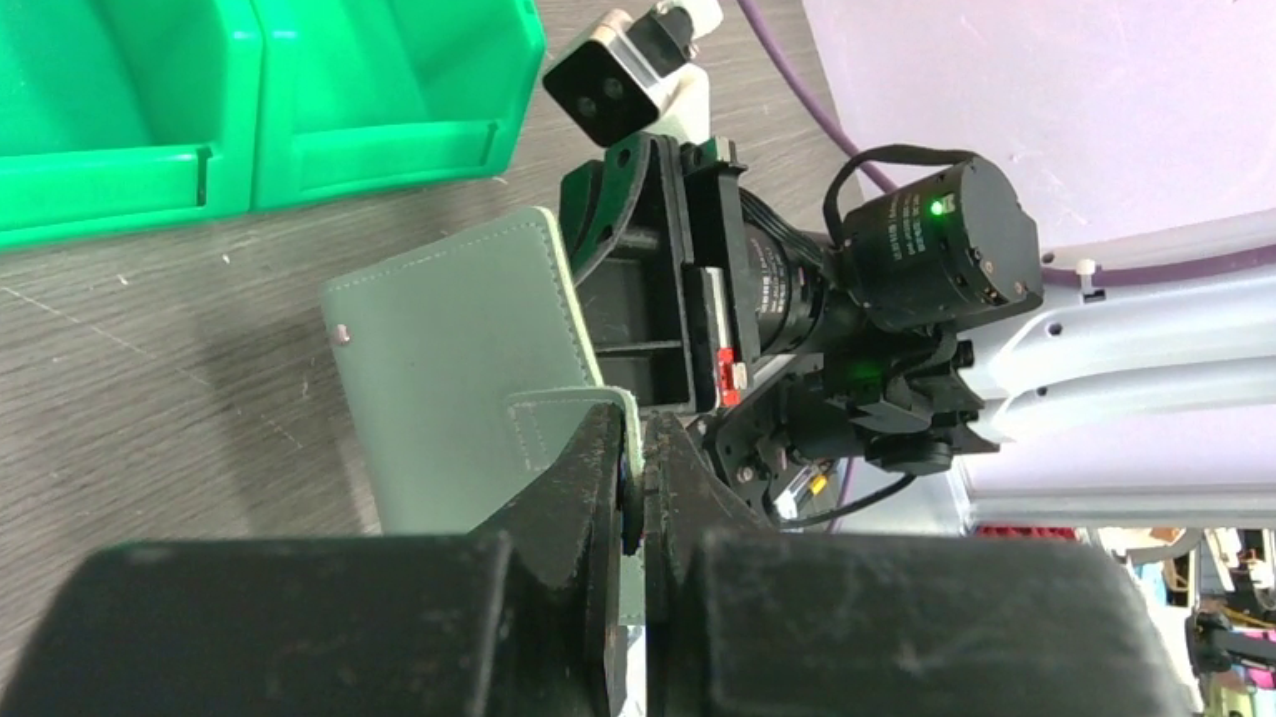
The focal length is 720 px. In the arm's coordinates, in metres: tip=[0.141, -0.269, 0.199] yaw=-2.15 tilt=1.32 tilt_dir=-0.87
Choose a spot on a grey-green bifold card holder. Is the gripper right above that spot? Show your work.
Grey-green bifold card holder: pixel (456, 328)
Where the gripper would land: (494, 452)
Gap right in the image ≈ -0.015 m
Gap up in the image ≈ 0.028 m
Image right, in the arm's axes = (cos(yaw), sin(yaw)) = (cos(-2.15), sin(-2.15)) = (-0.547, -0.837)
Image up, in the arm's axes = (-sin(yaw), cos(yaw)) = (0.837, -0.547)
Move = gap right · image right + gap up · image up = -0.015 · (-0.547, -0.837) + 0.028 · (0.837, -0.547) = (0.032, -0.003) m
Goal = tip + move = (0.141, -0.269) + (0.032, -0.003) = (0.173, -0.272) m
Distance to move = √(0.032² + (-0.003)²) = 0.032 m
Lined up (within 0.02 m)? 0.032 ≥ 0.02, so no
